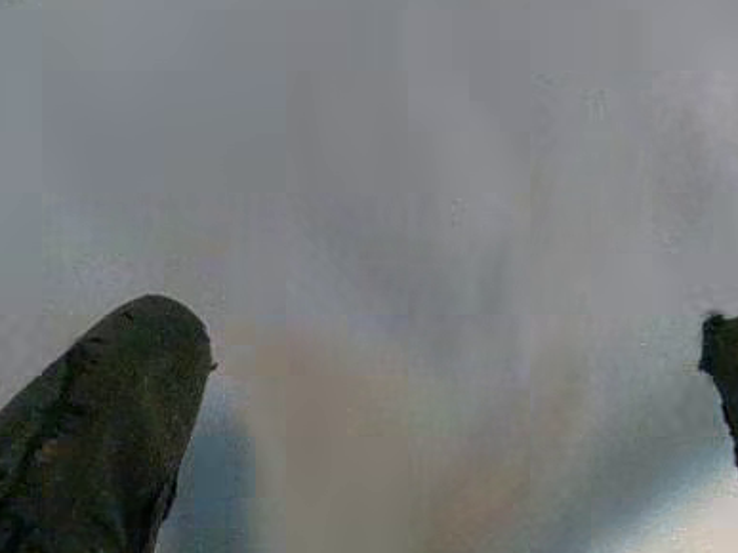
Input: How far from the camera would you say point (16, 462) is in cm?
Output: 6.6
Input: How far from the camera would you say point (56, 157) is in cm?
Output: 16.2
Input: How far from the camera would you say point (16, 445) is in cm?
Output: 6.8
